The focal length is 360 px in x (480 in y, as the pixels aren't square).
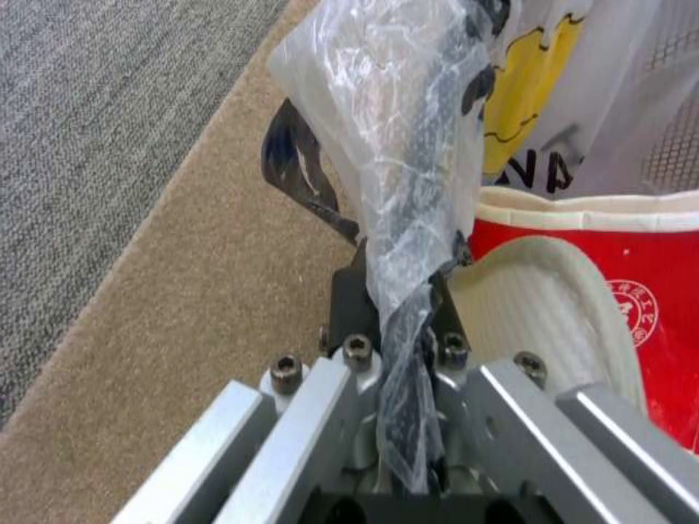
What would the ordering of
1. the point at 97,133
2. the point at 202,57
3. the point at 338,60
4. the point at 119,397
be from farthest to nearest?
the point at 202,57 → the point at 97,133 → the point at 119,397 → the point at 338,60

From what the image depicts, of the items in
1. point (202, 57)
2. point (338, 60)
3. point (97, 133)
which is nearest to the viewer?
point (338, 60)

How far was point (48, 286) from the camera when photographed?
11.82 inches

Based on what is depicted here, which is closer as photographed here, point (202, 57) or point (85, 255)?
point (85, 255)

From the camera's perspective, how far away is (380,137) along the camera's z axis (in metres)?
0.10

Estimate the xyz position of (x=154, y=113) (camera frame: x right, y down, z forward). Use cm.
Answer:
(-21.0, -12.2, 38.1)

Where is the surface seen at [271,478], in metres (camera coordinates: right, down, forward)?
(-0.014, 0.030, 0.065)

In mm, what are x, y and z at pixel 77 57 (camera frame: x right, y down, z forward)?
(-301, -172, 389)

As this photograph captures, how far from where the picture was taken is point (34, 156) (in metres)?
0.34

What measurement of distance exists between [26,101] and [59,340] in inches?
8.17

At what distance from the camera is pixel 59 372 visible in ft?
0.90

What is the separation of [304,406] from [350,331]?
31mm

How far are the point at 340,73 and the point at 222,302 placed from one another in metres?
0.25

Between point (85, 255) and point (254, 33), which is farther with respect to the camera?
point (254, 33)

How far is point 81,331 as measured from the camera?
28.9cm

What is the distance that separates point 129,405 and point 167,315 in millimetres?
61

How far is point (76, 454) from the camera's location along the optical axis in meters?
0.26

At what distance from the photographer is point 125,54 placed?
15.86 inches

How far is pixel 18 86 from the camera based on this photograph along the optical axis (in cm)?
36.2

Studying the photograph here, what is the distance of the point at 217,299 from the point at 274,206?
0.09m

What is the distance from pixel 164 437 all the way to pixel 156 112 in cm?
25.8

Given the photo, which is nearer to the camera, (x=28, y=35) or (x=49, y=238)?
(x=49, y=238)

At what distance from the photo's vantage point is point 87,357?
28.2 centimetres
